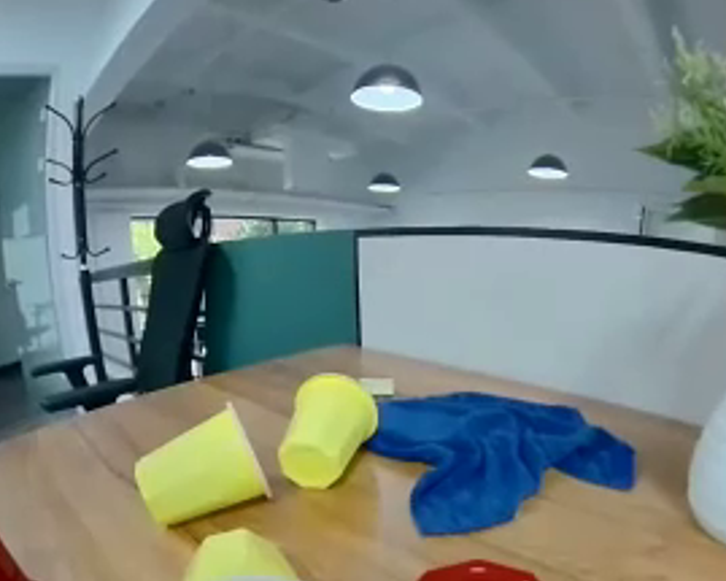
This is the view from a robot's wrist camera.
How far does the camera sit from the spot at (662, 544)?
18.1 cm, roughly.
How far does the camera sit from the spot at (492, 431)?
33.9 cm, roughly.
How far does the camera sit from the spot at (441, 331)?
66.3 cm, roughly.
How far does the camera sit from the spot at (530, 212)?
540.3 cm, roughly.
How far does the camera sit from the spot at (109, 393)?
97.5 cm, roughly.
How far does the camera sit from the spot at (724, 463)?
18.5 cm, roughly.
